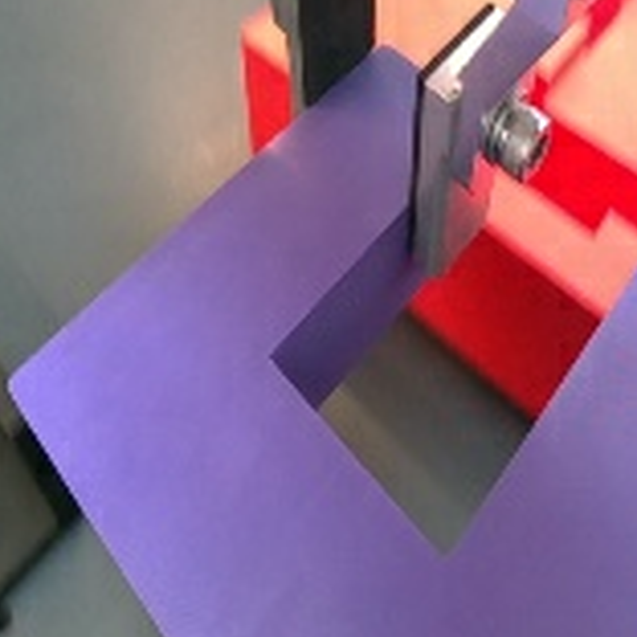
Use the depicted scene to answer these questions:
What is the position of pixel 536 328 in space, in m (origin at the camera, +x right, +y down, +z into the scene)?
(0.069, 0.002, 0.196)

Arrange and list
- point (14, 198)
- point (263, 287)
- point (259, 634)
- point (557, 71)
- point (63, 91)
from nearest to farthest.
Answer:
point (259, 634) → point (263, 287) → point (557, 71) → point (14, 198) → point (63, 91)

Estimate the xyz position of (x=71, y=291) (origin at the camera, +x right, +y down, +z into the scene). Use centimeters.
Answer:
(-9.4, -0.8, 24.9)

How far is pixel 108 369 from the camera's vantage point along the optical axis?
119mm

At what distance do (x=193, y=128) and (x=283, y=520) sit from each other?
8.42 inches

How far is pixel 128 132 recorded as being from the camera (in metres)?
0.29

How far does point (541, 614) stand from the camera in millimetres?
97

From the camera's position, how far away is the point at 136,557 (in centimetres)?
10.4

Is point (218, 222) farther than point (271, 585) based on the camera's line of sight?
Yes

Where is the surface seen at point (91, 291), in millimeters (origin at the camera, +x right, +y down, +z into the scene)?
(-87, -8, 248)

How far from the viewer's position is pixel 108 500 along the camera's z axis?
0.11 m

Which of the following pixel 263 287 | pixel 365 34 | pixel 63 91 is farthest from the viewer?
pixel 63 91

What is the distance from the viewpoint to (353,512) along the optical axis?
0.11 meters

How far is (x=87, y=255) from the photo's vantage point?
0.26m

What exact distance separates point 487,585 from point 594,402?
3.4cm

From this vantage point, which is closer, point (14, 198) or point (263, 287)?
point (263, 287)

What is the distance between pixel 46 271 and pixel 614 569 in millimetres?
221

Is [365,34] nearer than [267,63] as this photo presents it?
Yes

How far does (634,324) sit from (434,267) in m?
0.04

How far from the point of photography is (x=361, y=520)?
0.345 ft

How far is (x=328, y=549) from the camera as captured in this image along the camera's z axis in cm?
10.3

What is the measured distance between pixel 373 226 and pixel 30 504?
5.31 inches
